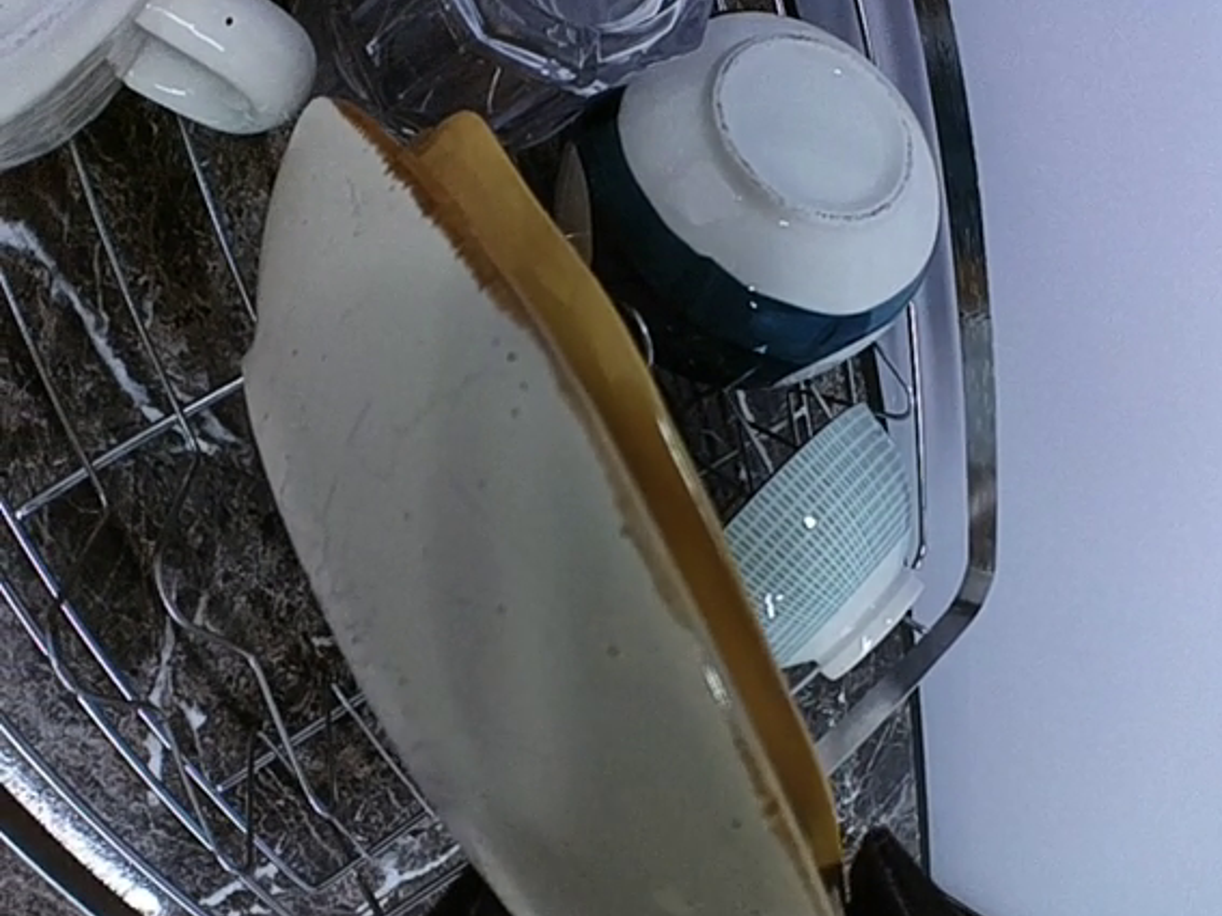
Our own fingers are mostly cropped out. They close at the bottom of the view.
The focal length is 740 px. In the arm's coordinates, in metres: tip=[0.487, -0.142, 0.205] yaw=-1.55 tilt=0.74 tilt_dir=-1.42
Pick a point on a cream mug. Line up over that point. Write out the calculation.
Cream mug: at (175, 31)
Where the gripper would land: (309, 521)
Gap right in the picture ≈ -0.036 m
Gap up in the picture ≈ 0.126 m
Picture right, in the arm's axes = (cos(yaw), sin(yaw)) = (cos(-1.55), sin(-1.55)) = (0.021, -1.000)
Picture up, in the arm's axes = (-sin(yaw), cos(yaw)) = (1.000, 0.021)
Move = gap right × picture right + gap up × picture up = -0.036 × (0.021, -1.000) + 0.126 × (1.000, 0.021) = (0.125, 0.039) m
New position = tip + move = (0.487, -0.142) + (0.125, 0.039) = (0.612, -0.103) m
Distance to move = √(0.125² + 0.039²) = 0.131 m
Lined up before moving (within 0.02 m)? 0.131 ≥ 0.02, so no
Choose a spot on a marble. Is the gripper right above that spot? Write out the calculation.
Marble: at (136, 501)
Where the gripper would land: (309, 521)
Gap right in the picture ≈ -0.055 m
Gap up in the picture ≈ 0.020 m
Picture right, in the arm's axes = (cos(yaw), sin(yaw)) = (cos(-1.55), sin(-1.55)) = (0.021, -1.000)
Picture up, in the arm's axes = (-sin(yaw), cos(yaw)) = (1.000, 0.021)
Move = gap right × picture right + gap up × picture up = -0.055 × (0.021, -1.000) + 0.020 × (1.000, 0.021) = (0.019, 0.055) m
New position = tip + move = (0.487, -0.142) + (0.019, 0.055) = (0.506, -0.087) m
Distance to move = √(0.019² + 0.055²) = 0.058 m
Lined up (within 0.02 m)? 0.058 ≥ 0.02, so no
